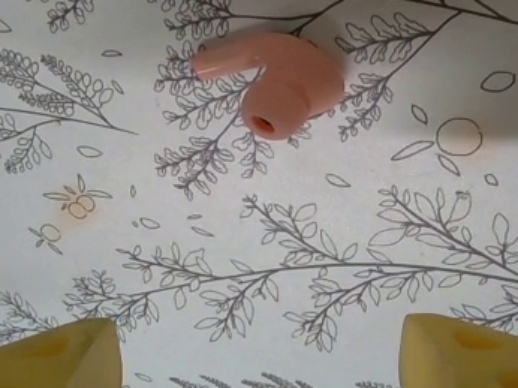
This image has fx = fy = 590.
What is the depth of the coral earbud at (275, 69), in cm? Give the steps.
Actual span ~ 1.8 cm
Opposite edges: (242, 102), (306, 40)
Span in the image = sqrt((306 - 242)**2 + (102 - 40)**2) = 89 px
Distance = focal length * actual span / span in the image = 590 * 1.8 / 89 = 11.9 cm
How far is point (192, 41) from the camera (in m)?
0.13
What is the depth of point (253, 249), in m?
0.14
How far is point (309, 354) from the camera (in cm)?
15.3
